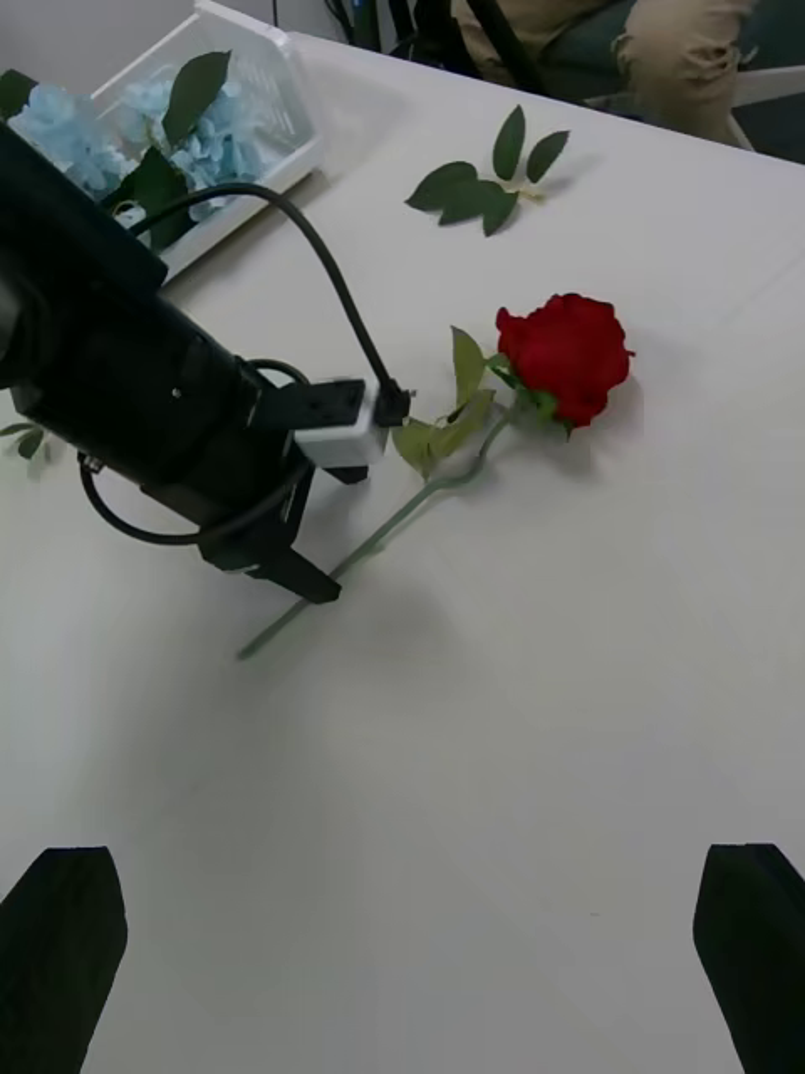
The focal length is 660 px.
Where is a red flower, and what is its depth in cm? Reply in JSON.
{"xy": [567, 356], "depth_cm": 37.9}
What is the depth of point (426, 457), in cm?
44.1
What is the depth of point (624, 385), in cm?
41.7
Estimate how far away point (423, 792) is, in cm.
34.2
